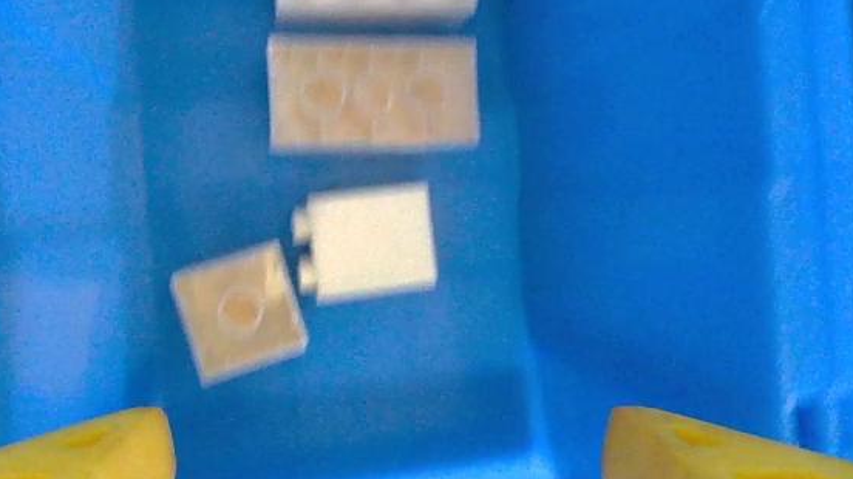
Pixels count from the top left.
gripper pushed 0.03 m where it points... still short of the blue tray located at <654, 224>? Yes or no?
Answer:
Yes
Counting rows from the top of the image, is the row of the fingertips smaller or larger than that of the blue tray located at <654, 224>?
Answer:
Larger
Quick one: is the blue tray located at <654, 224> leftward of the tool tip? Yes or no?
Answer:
No
